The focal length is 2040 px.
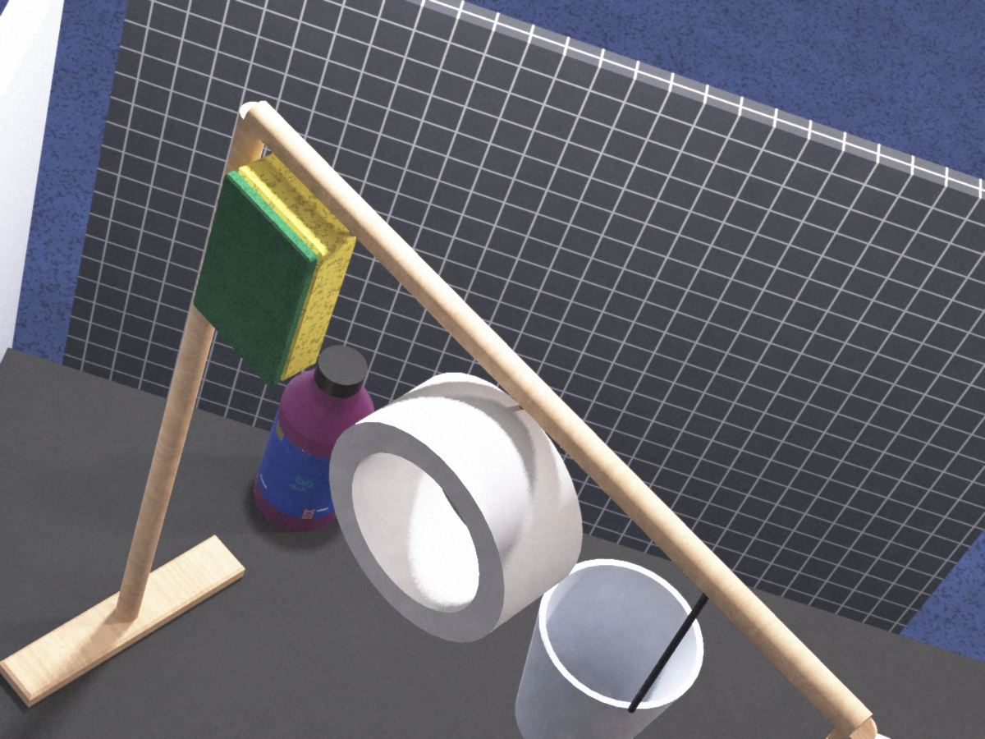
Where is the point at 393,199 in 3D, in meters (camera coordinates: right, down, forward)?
(-0.075, -0.129, 1.549)

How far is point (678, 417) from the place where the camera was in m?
1.673

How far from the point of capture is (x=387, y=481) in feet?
2.938

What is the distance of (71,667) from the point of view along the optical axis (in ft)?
3.874

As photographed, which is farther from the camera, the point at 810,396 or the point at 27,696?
the point at 810,396

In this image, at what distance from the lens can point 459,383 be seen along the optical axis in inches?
33.91

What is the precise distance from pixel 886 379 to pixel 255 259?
814 millimetres

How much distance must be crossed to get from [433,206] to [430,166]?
0.041m

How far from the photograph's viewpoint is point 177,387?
40.88 inches

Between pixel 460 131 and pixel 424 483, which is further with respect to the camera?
pixel 460 131

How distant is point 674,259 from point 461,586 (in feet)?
2.279

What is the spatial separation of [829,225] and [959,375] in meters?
0.183

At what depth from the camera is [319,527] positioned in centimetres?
130.1

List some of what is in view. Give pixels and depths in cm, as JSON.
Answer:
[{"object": "sponge", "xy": [272, 269], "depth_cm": 89.1}]

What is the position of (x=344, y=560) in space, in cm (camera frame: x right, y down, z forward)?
(-9.4, 12.1, 129.3)

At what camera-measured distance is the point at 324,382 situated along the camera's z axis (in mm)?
1207

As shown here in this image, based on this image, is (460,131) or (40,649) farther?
(460,131)

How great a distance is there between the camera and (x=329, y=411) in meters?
1.219
